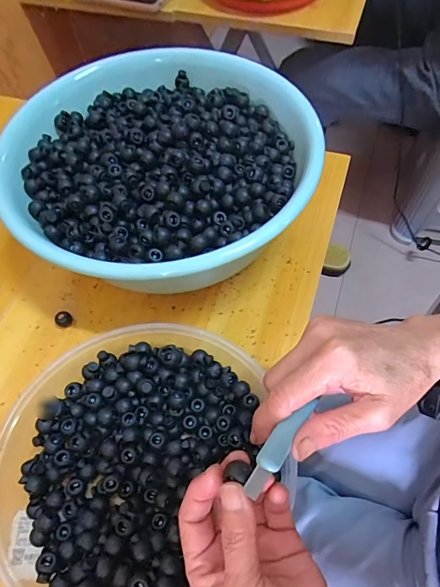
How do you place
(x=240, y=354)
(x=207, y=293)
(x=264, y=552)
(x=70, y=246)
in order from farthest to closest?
(x=207, y=293) > (x=70, y=246) > (x=240, y=354) > (x=264, y=552)

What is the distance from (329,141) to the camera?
1.21m

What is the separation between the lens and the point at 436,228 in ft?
3.34

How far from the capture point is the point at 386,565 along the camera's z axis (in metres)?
0.36

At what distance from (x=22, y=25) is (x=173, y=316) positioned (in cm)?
69.5

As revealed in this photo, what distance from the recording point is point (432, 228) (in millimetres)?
1020

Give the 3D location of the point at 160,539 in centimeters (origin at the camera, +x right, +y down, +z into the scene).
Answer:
(-4.4, 18.0, 27.7)

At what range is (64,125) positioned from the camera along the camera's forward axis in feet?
1.52

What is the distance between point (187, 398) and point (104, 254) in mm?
144

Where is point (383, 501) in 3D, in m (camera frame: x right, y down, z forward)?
(0.184, 0.233, 0.418)

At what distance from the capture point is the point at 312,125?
1.345ft

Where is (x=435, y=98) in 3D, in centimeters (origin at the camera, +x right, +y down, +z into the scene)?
(41.2, -36.7, 79.9)

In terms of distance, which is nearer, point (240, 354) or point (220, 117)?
point (240, 354)

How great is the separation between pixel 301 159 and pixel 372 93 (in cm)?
54.9

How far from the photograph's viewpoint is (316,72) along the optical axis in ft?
2.88

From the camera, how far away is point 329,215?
0.47 m

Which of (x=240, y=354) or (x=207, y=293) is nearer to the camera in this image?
(x=240, y=354)

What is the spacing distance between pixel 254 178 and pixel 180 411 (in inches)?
8.95

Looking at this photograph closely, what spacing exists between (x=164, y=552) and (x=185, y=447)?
0.246ft

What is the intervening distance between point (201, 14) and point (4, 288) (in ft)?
1.79

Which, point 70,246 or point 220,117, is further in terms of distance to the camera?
point 220,117

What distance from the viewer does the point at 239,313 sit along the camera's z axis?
405mm

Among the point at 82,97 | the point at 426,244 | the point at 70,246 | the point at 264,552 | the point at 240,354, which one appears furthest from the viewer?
the point at 426,244
